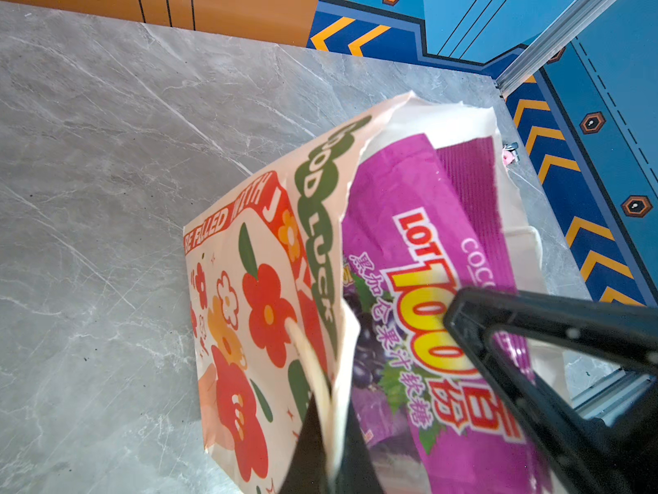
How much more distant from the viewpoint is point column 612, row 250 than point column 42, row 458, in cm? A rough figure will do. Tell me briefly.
Looks like 36 cm.

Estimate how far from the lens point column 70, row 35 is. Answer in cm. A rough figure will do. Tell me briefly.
Roughly 38 cm from the viewpoint.

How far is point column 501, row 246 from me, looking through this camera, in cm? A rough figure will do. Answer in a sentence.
I'd estimate 11 cm.

